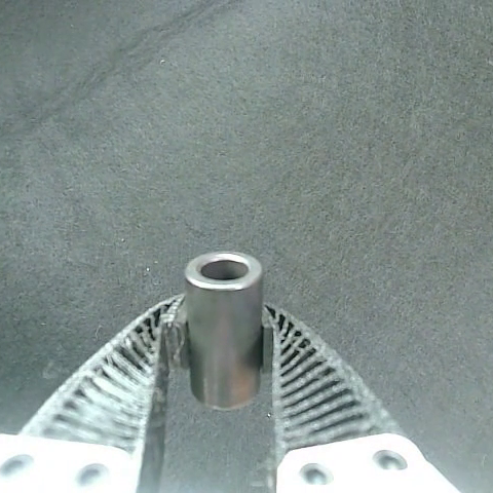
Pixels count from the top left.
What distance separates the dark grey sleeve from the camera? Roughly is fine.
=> 115 mm.
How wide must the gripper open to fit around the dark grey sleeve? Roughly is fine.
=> 20 mm.
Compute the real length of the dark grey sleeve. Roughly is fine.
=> 42 mm.
